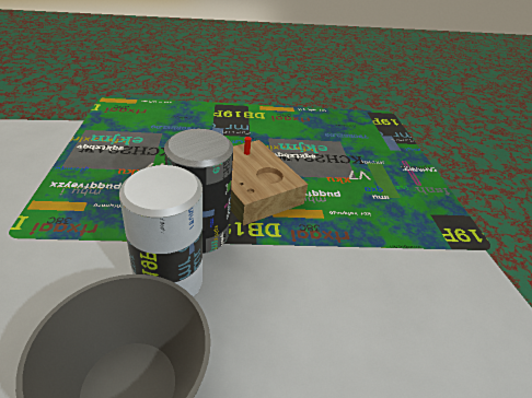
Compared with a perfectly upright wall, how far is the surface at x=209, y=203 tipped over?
0°
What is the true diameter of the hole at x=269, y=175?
0.034 m
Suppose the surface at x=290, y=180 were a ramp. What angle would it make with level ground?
0°
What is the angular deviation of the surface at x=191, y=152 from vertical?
90°
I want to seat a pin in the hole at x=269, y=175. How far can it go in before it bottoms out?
0.008 m
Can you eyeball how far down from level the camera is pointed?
39°
